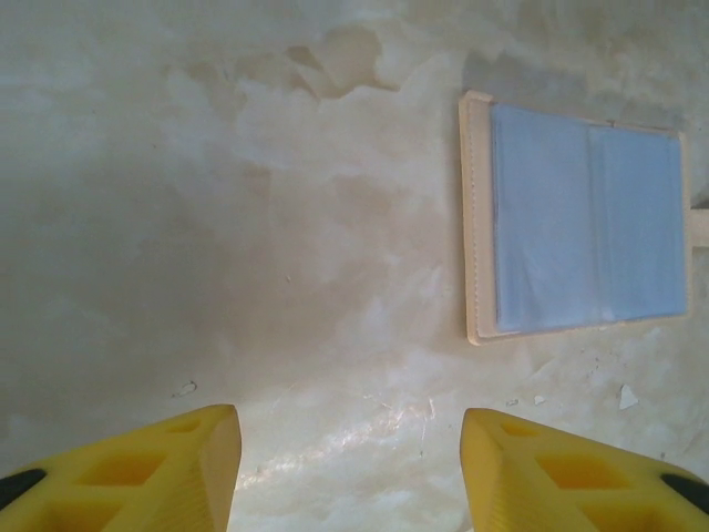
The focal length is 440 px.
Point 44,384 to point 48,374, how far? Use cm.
Approximately 0.3 centimetres.

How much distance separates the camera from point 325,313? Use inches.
The depth is 6.2 inches.

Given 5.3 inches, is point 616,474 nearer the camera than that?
Yes.

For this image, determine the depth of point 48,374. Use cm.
Approximately 12.1 centimetres.

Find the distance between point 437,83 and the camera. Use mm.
I'd say 181 millimetres.

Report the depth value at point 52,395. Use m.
Somewhere near 0.121 metres.

